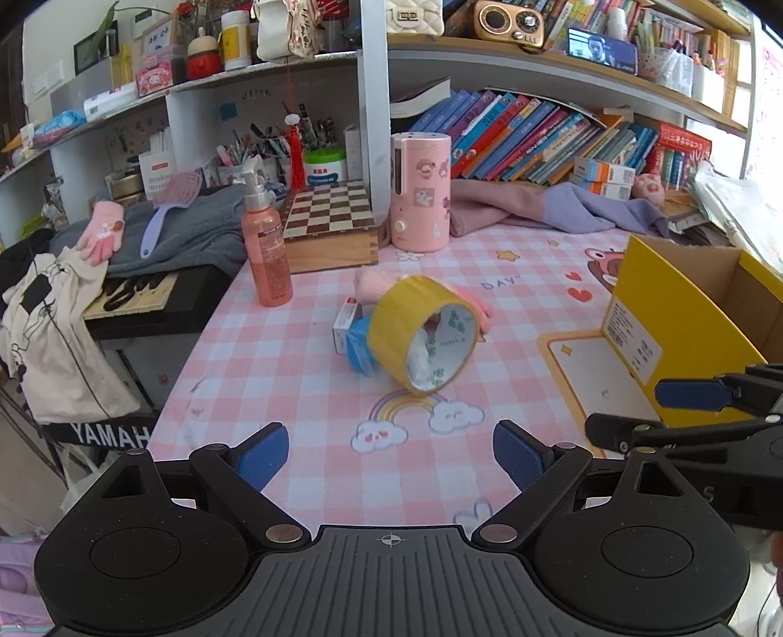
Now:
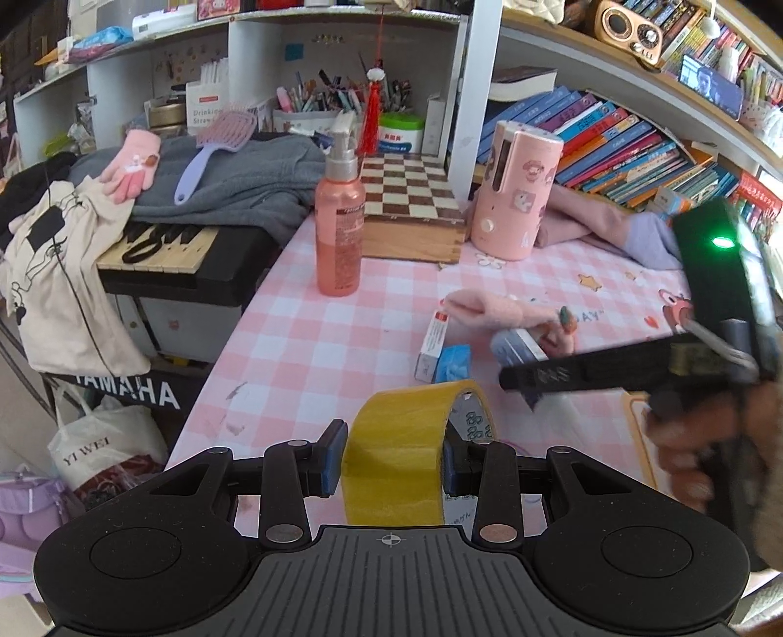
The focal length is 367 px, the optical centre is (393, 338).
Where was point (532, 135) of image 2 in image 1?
[418, 139]
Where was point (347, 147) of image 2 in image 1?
[257, 183]
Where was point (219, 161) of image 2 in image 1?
[174, 217]
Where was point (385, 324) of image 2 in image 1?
[314, 318]
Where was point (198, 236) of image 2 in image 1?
[164, 281]
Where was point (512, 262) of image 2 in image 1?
[430, 253]
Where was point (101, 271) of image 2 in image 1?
[87, 321]
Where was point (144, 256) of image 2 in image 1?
[121, 302]
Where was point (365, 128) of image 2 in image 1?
[292, 167]
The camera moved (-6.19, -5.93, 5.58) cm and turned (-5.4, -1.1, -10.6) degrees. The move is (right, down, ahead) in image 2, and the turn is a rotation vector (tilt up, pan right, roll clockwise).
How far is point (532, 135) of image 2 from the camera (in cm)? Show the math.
In image 1: (418, 139)
Lens distortion: too large to triangulate
Estimated depth ≈ 32.7 cm
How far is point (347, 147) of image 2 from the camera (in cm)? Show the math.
In image 1: (257, 183)
Lens distortion: too large to triangulate
Estimated depth ≈ 26.0 cm
